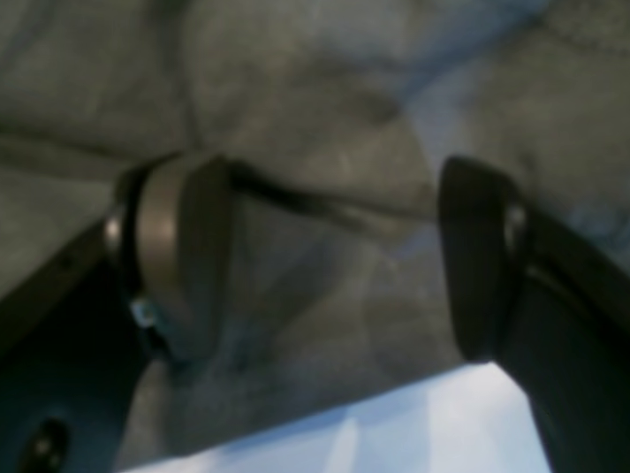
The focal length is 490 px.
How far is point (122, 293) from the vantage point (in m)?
0.082

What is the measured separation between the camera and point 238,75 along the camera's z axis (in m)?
0.116

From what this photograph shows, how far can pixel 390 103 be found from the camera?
0.391 ft

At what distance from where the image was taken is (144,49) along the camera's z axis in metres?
0.113

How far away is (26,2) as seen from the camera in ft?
0.346

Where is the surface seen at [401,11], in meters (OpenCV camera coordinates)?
(0.021, -0.054, 0.114)

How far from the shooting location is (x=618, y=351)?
6.2cm

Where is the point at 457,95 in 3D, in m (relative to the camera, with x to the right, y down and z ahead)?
(0.037, -0.037, 0.124)

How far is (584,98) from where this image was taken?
0.120 meters

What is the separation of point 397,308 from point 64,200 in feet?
0.259

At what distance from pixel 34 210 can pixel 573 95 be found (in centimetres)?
13.1

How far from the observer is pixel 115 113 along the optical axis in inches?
4.28

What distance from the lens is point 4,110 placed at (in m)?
0.104

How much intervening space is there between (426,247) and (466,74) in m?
0.047

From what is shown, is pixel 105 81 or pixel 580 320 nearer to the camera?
pixel 580 320

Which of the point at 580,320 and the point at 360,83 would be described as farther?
the point at 360,83

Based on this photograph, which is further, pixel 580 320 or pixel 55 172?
pixel 55 172

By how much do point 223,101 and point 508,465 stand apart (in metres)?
0.131

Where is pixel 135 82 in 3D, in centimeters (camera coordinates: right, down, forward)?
(-4.2, -3.6, 11.2)

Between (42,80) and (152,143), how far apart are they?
0.091ft
